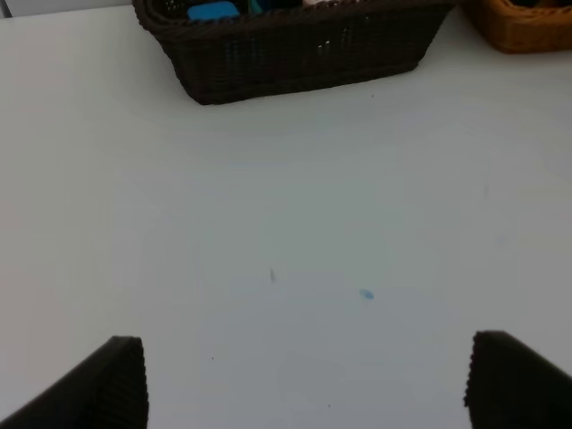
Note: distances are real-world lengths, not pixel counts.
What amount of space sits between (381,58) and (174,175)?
23.1cm

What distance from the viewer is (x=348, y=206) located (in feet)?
1.512

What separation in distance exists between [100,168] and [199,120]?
104 millimetres

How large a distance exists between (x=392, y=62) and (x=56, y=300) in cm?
37.5

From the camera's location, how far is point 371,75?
55.9cm

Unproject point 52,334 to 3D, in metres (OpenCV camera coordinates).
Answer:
(-0.161, 0.083, 0.383)

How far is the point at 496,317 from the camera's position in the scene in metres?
0.394

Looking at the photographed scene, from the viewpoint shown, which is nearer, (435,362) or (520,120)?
(435,362)

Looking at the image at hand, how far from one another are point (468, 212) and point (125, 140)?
1.022 feet

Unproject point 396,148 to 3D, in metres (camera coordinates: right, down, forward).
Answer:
(0.103, -0.061, 0.508)

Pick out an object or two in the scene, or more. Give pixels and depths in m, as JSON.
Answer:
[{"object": "light orange basket", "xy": [527, 28], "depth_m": 0.564}, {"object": "dark brown basket", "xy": [296, 52], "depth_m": 0.504}]

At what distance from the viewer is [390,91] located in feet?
1.844

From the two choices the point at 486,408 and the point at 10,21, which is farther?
the point at 10,21

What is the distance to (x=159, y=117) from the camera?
53.3 centimetres

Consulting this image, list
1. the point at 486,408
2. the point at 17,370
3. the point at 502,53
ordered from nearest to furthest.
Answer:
the point at 486,408 → the point at 17,370 → the point at 502,53

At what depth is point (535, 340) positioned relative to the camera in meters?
0.381

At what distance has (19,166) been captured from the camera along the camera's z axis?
0.487m

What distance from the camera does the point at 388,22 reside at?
0.499 m
